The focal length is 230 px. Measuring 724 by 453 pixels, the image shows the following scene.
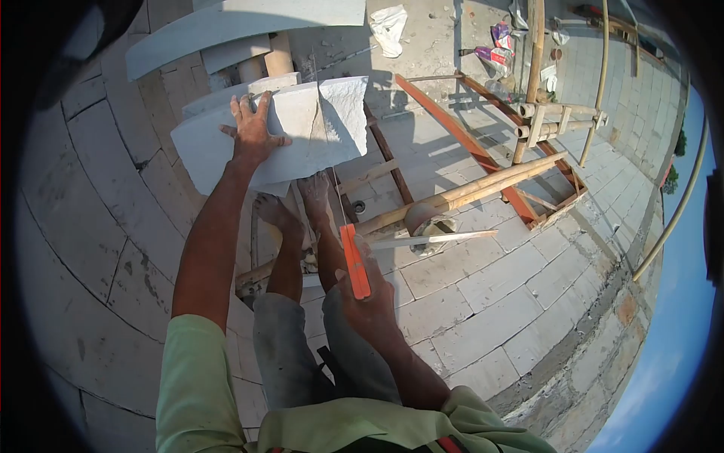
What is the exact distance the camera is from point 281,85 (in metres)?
0.41

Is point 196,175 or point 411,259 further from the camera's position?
point 411,259

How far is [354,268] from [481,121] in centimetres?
292.2

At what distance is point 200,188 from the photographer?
0.46 metres

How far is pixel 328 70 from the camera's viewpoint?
77.09 inches

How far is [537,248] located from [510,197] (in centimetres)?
39.9

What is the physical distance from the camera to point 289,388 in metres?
0.36

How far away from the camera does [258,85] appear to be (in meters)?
0.39

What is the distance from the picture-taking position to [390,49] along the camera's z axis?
6.196 feet

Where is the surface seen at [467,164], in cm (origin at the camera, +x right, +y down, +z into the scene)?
(83.3, -52.9, 179.8)

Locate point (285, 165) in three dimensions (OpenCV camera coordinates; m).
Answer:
(-0.183, -0.134, 0.470)

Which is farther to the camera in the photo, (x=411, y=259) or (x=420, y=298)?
(x=411, y=259)

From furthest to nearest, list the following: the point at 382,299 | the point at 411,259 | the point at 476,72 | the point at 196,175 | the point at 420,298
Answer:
the point at 476,72 > the point at 411,259 > the point at 420,298 > the point at 196,175 > the point at 382,299

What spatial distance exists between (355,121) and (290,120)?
0.15 m

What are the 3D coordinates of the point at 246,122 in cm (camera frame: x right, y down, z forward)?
(-21.9, -18.5, 33.8)

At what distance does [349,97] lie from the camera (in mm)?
426

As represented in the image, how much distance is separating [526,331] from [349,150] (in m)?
1.10

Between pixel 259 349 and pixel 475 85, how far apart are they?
292.7cm

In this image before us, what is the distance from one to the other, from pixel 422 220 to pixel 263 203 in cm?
65.5

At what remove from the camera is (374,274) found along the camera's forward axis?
0.995ft

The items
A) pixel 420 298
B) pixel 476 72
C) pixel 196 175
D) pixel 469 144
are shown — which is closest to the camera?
pixel 196 175

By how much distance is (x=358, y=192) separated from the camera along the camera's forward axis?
63.18 inches

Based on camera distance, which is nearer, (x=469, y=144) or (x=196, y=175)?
(x=196, y=175)
